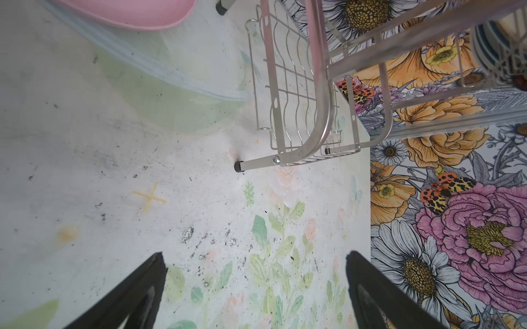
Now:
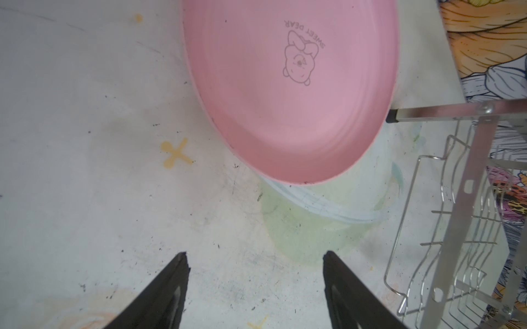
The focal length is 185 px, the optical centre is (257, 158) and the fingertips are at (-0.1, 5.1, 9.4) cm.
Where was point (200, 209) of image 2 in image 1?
[8, 61]
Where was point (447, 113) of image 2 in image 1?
out of view
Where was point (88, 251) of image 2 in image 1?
out of view
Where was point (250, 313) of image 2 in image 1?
[132, 180]
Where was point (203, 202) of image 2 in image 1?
[10, 53]
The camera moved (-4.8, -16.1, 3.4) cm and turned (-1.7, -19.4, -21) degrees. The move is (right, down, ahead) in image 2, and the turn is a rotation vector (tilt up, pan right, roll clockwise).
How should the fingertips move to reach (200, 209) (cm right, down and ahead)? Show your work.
Same point in image 1: (8, 61)
Lens distortion: small
With the camera's turn undone = (8, 61) rotated by (1.7, 19.4, 21) degrees = (164, 27)
Disparity in y = 27 - 209 = -182 px
Pixels from centre = 27 - 158 = -131 px
Depth = (focal length * move down - pixels from centre * move ahead) / disparity = (185 * (-16.1) - (-131) * 3.4) / (-182) = (-2978.5 - (-445.4)) / (-182) = -2533.1 / (-182) = 13.9 cm
Right of the camera ≈ -4.3 cm
Down from the camera ≈ 3.6 cm
From the fingertips = (right, down, depth) - fingertips = (-4.3, 3.6, 13.9) - (-0.1, 5.1, 9.4) = (-4.2, -1.5, 4.5) cm
Would closing now pinch that exact spot? no
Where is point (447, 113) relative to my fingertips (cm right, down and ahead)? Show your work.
Same point in image 1: out of view, so can't triangulate
Estimated depth ≈ 18.0 cm
Right of the camera ≈ 18.5 cm
Down from the camera ≈ -4.1 cm
From the fingertips = (right, down, depth) - fingertips = (18.5, -4.1, 18.0) - (-0.1, 5.1, 9.4) = (18.6, -9.2, 8.6) cm
Would closing now pinch that exact spot? no
